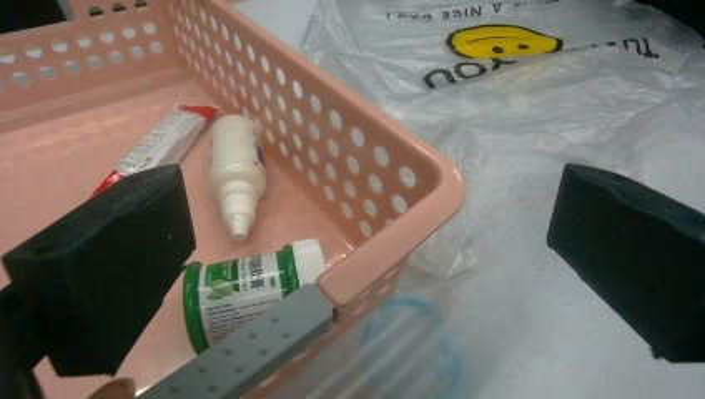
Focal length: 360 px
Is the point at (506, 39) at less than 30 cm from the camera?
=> No
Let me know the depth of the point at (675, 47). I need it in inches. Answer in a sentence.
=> The z-distance from the camera to the point at (675, 47) is 14.9 in.
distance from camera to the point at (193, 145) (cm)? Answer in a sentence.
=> Relative to the camera, the point at (193, 145) sits at a depth of 24.4 cm.
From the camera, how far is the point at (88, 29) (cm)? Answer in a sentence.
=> Measured from the camera, the point at (88, 29) is 25.3 cm away.
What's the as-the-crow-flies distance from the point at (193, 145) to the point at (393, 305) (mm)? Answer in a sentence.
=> The straight-line distance between the point at (193, 145) and the point at (393, 305) is 169 mm.
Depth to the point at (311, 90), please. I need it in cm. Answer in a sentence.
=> The distance from the camera to the point at (311, 90) is 16.9 cm.
